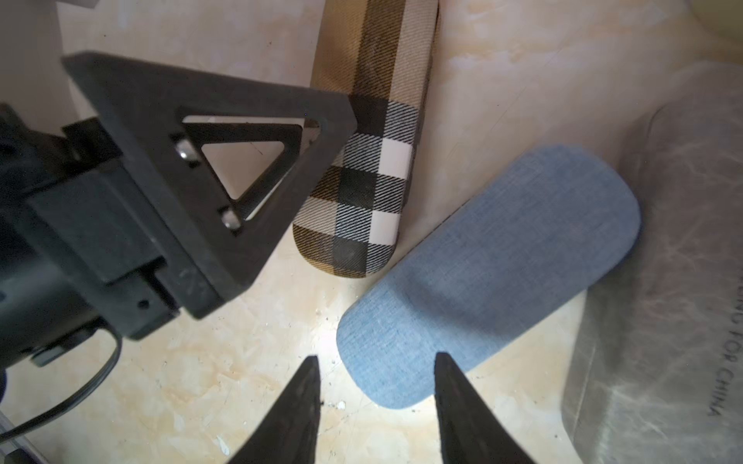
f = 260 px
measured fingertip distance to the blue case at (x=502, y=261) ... 2.8 in
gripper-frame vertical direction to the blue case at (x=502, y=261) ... up
